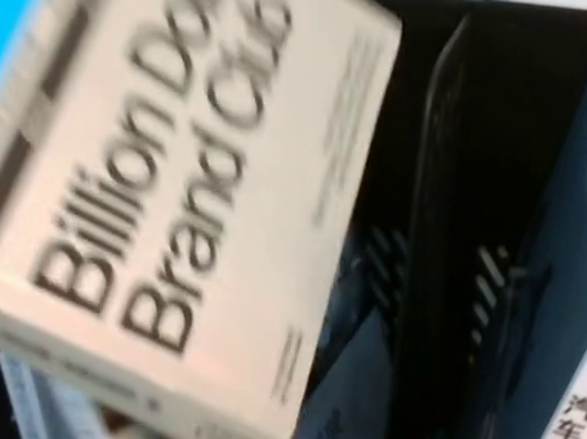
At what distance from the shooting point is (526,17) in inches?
16.64

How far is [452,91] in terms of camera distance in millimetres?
421

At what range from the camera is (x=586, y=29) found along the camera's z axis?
0.414 meters

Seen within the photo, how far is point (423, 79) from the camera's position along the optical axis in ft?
1.490

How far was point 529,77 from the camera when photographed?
43.6cm

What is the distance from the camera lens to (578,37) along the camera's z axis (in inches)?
16.42

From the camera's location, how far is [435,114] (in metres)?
0.399
